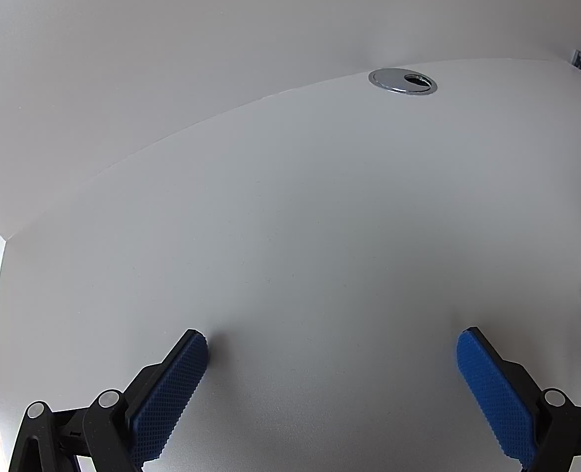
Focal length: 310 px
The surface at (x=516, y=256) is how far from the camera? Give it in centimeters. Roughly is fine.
about 13 cm

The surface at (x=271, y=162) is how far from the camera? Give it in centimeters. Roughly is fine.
about 19 cm

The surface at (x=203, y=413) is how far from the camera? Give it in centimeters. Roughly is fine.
about 10 cm

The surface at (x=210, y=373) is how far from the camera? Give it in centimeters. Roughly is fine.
about 11 cm

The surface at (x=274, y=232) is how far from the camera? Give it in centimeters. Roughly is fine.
about 15 cm

